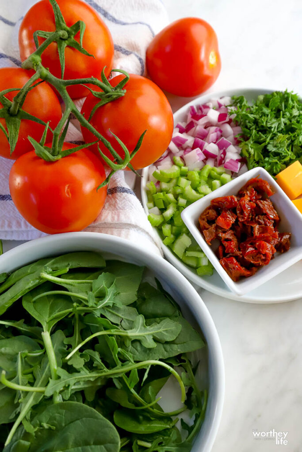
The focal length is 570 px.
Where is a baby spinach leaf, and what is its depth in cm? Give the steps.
Location: (169, 347)
Edge pixels: (128, 351), (199, 335)
Size in the image = √((199 − 128)² + (351 − 335)²) = 73 px
True size ≈ 5.2 cm
Depth = focal length × true size / size in the image = 570 × 5.2 / 73 = 40.6 cm
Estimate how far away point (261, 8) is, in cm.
58.9
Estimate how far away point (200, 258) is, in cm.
48.7
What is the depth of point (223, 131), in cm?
53.6
